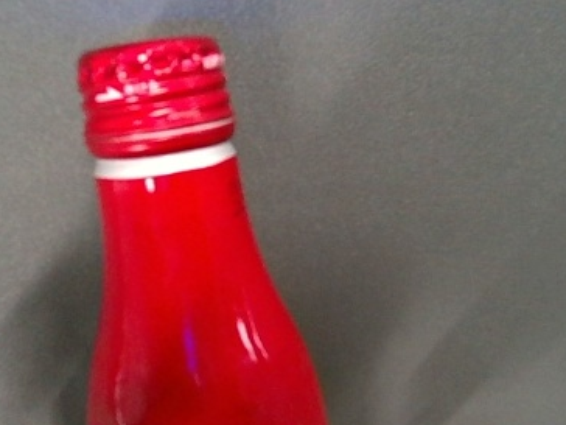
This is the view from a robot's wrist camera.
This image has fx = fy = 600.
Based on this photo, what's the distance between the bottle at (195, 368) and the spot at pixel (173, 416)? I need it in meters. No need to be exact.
~0.01 m
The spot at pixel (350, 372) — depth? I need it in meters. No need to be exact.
~0.16 m
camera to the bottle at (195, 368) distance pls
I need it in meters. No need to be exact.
~0.10 m
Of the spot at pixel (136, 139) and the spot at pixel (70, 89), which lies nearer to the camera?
The spot at pixel (136, 139)
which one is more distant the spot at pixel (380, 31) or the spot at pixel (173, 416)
The spot at pixel (380, 31)
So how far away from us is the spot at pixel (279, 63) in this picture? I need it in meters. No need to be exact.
~0.14 m
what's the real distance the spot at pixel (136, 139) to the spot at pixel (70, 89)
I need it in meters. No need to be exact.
~0.04 m
